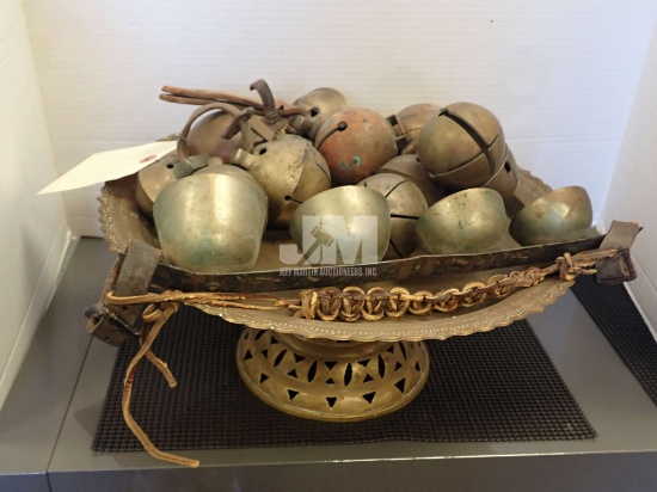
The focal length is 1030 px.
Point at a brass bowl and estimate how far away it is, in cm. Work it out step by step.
Pixel: (386, 331)
Opposite edges: (110, 245), (565, 291)
Size in pixels = sqrt((565 - 110)**2 + (291 - 245)**2) = 457 px
True size ~ 31.5 cm
Depth = focal length * true size / size in pixels = 1030 * 31.5 / 457 = 71.0 cm
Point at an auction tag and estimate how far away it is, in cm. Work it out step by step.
Pixel: (110, 166)
Opposite edges: (37, 194), (176, 143)
Size in pixels = sqrt((176 - 37)**2 + (194 - 143)**2) = 148 px
True size ~ 11.4 cm
Depth = focal length * true size / size in pixels = 1030 * 11.4 / 148 = 79.3 cm
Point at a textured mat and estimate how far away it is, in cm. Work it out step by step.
Pixel: (240, 419)
Opposite edges: (108, 398), (570, 394)
Size in pixels = sqrt((570 - 108)**2 + (398 - 394)**2) = 462 px
True size ~ 36.0 cm
Depth = focal length * true size / size in pixels = 1030 * 36.0 / 462 = 80.3 cm
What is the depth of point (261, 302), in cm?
70.4
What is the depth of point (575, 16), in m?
0.909
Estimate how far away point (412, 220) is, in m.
0.754
